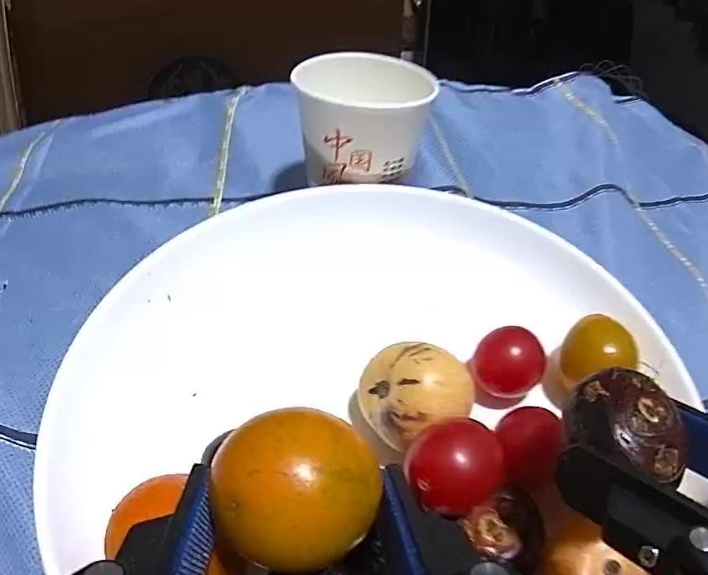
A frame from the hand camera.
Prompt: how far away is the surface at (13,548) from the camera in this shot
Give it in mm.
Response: 140

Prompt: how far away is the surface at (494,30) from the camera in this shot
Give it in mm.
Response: 1161

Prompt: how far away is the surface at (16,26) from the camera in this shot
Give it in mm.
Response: 790

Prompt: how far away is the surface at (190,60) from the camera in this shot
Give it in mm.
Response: 968

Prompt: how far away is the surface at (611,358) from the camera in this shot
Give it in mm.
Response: 185

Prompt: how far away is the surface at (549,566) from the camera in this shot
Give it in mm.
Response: 135

